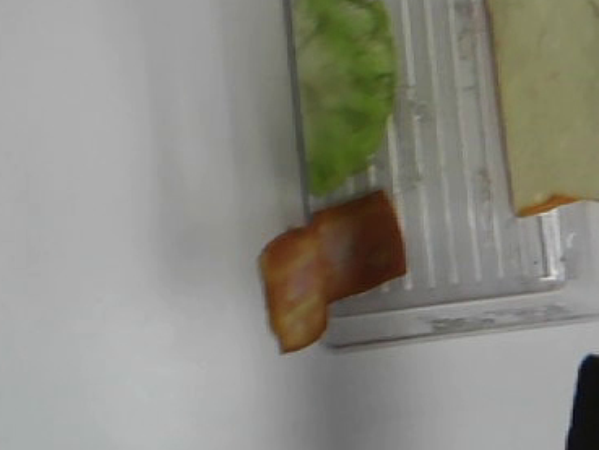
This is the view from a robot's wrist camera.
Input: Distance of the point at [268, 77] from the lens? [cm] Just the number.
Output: 39.0
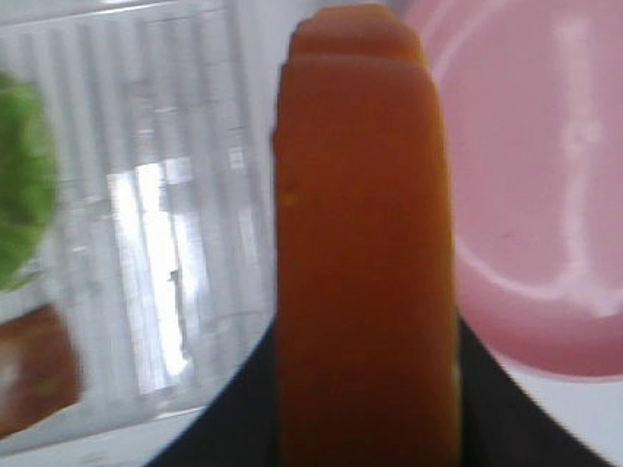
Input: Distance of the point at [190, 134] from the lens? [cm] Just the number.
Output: 30.5
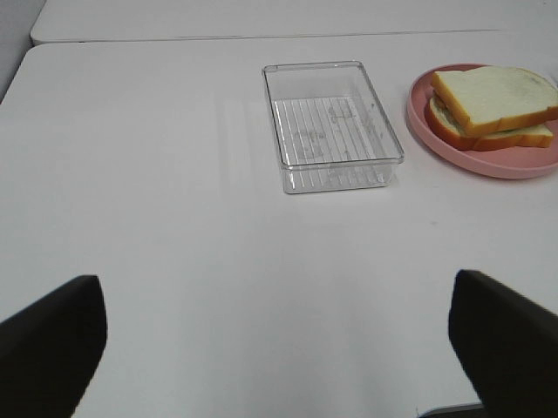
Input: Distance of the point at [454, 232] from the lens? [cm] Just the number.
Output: 45.2
